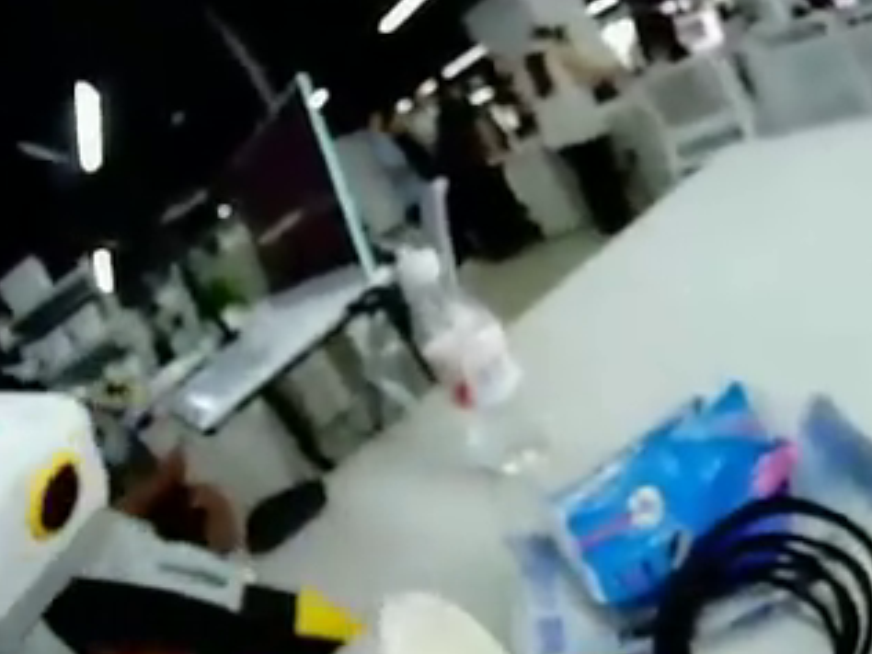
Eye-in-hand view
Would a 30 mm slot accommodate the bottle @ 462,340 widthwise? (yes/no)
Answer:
No.
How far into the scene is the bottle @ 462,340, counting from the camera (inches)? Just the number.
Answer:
15
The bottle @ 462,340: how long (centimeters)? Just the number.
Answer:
18
